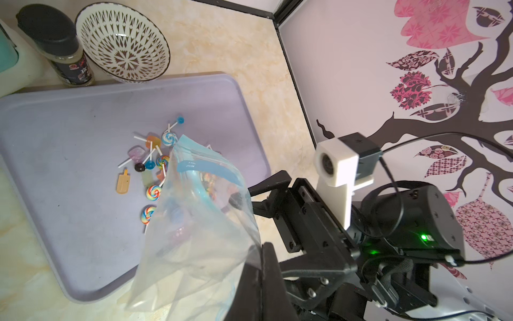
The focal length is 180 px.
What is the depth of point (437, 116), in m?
0.442
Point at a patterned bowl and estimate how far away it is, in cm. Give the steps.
Location: (123, 42)
Endpoints: (100, 68), (144, 15)
Span in pixels = sqrt((144 - 100)^2 + (68 - 15)^2) = 69 px
Real span: about 10.7 cm
Depth = focal length * real span / span in pixels = 180 * 10.7 / 69 = 27.9 cm
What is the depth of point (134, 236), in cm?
27.6
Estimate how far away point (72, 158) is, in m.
0.249
